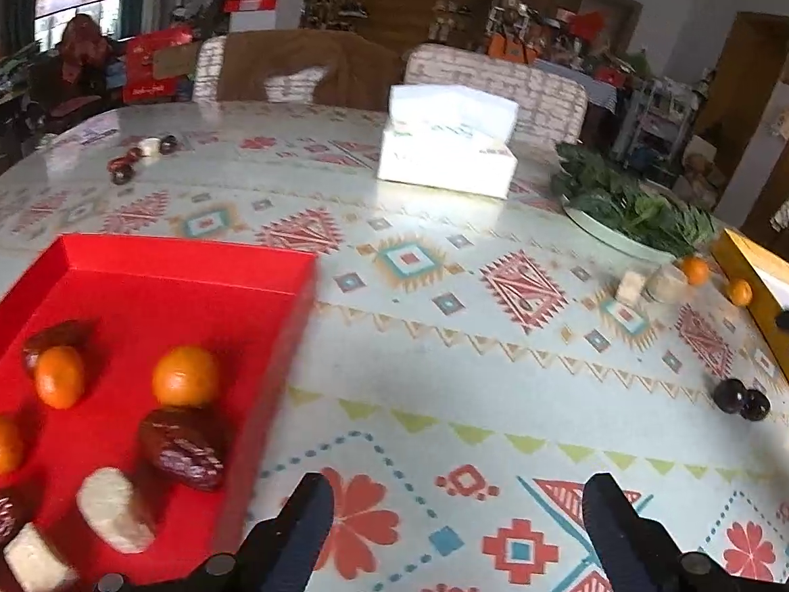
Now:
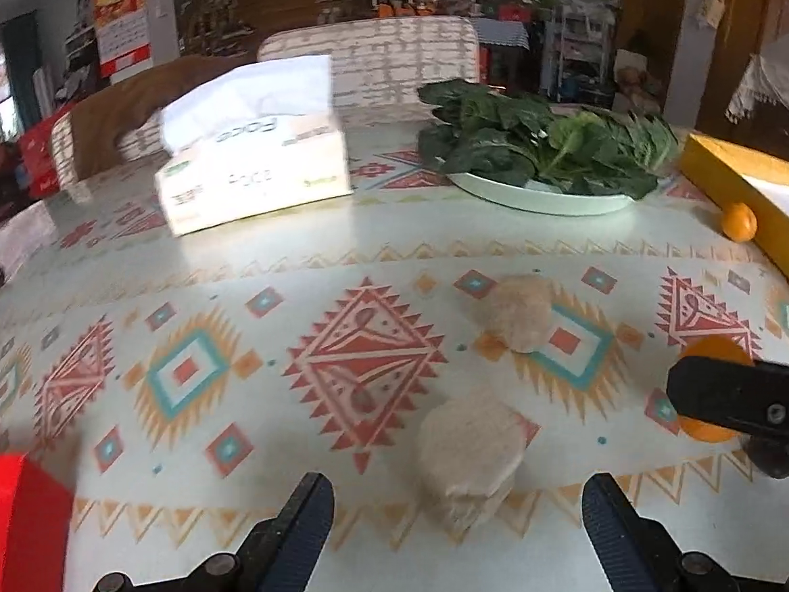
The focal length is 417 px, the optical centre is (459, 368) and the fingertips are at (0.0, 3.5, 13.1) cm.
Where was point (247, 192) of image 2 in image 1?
[442, 171]
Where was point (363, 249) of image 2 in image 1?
[517, 235]
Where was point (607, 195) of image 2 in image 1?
[661, 251]
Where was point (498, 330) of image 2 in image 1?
[592, 298]
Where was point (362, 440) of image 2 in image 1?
[526, 321]
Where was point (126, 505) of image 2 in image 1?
[370, 313]
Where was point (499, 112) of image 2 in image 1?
[610, 181]
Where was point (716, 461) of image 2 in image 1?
[697, 393]
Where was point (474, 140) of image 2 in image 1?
[592, 193]
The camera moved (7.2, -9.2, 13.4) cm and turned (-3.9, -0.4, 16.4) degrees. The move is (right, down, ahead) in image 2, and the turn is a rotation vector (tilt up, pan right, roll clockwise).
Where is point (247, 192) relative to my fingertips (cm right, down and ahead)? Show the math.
Match in image 1: (442, 171)
Lens distortion: too large to triangulate
Depth ≈ 24.0 cm
Right of the camera ≈ -14.5 cm
Down from the camera ≈ -12.0 cm
Offset = (right, down, depth) - fingertips = (-14.5, -12.0, 24.0) - (0.0, 3.5, 13.1) = (-14.5, -15.5, 10.9) cm
Between the fingers? no
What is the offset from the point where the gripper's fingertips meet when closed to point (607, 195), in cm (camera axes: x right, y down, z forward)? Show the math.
Match in image 1: (661, 251)
Lens distortion: too large to triangulate
Depth ≈ 24.6 cm
Right of the camera ≈ 9.8 cm
Down from the camera ≈ -11.4 cm
Offset = (right, down, depth) - fingertips = (9.8, -11.4, 24.6) - (0.0, 3.5, 13.1) = (9.8, -14.9, 11.5) cm
Between the fingers? no
